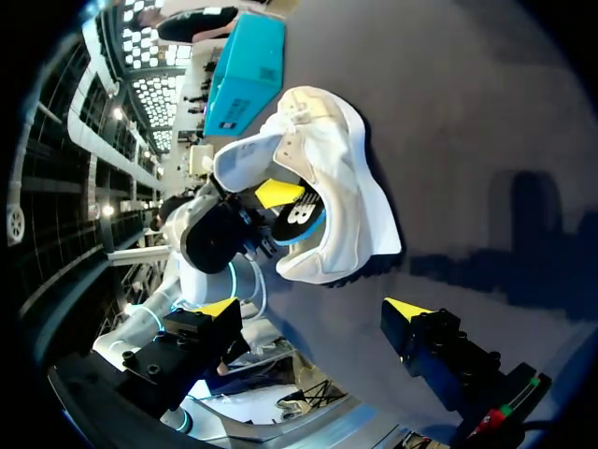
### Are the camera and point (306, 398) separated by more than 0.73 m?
Yes

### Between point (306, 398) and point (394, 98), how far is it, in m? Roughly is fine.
2.40 m

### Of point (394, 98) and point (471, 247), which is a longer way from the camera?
Point (394, 98)

